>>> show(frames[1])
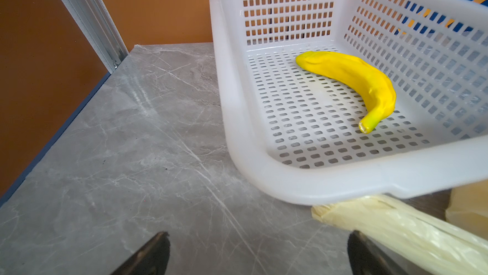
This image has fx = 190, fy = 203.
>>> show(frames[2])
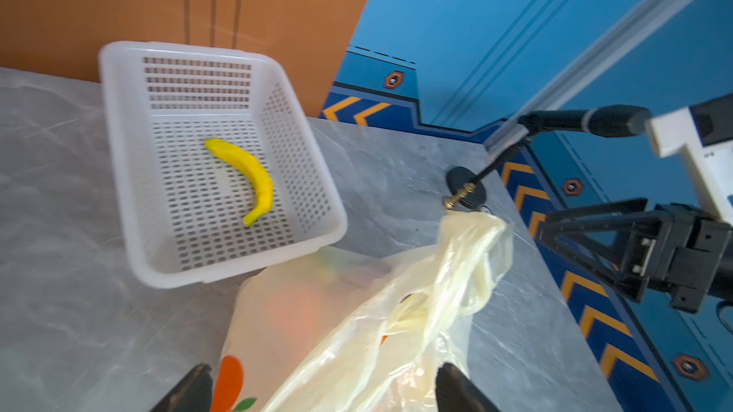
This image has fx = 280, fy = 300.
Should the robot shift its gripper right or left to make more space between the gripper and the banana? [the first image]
left
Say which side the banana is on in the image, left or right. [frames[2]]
left
